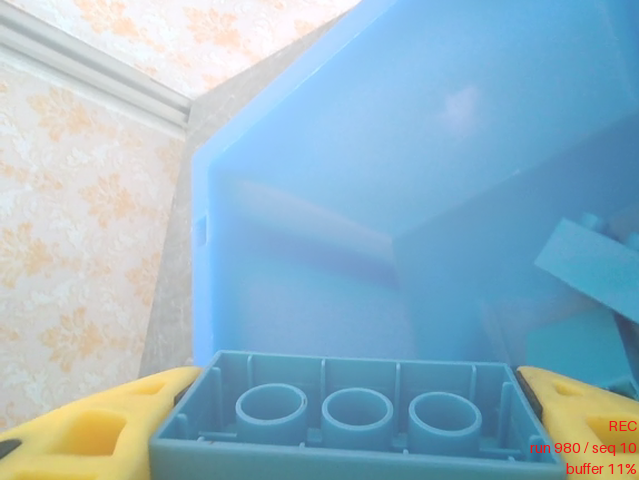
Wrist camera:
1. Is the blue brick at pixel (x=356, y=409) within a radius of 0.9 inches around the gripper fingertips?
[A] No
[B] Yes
B
